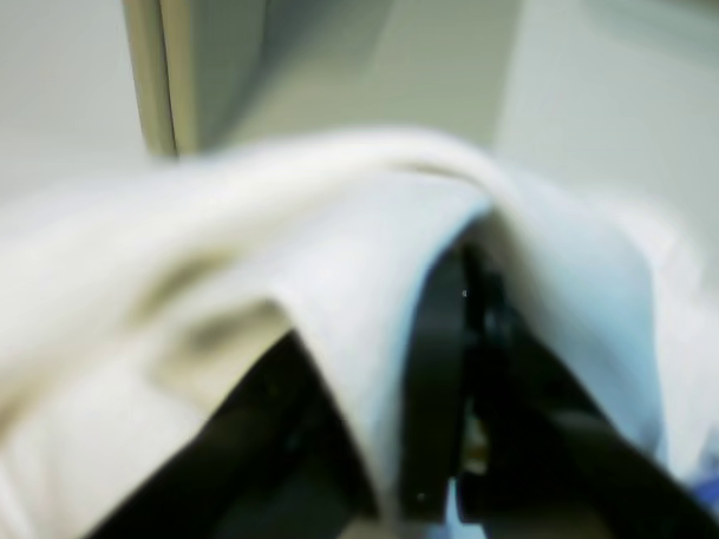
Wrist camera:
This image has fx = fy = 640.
Could you estimate how far the spot at pixel x=325, y=28 is from the camera? Round it.
42 centimetres
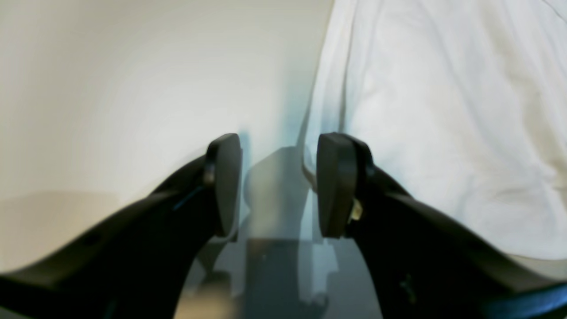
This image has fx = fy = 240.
Could you estimate how far the spot at pixel x=157, y=91 is from the camera? Round it.
12 centimetres
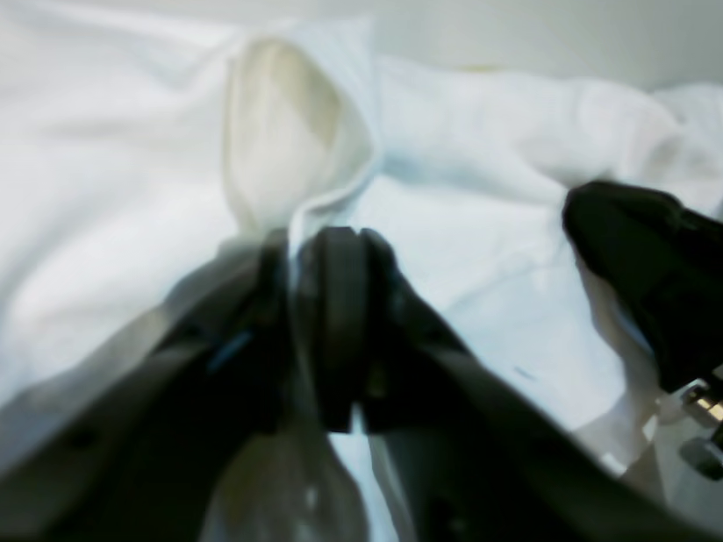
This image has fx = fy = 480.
Could you estimate how far the spot at pixel x=123, y=66 is from the camera? Round it.
14 centimetres
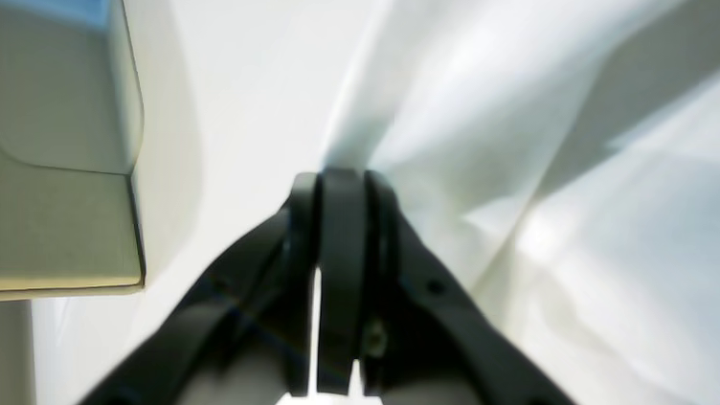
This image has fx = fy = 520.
Could you estimate how far the spot at pixel x=94, y=284 is from the camera? Round it.
36 centimetres
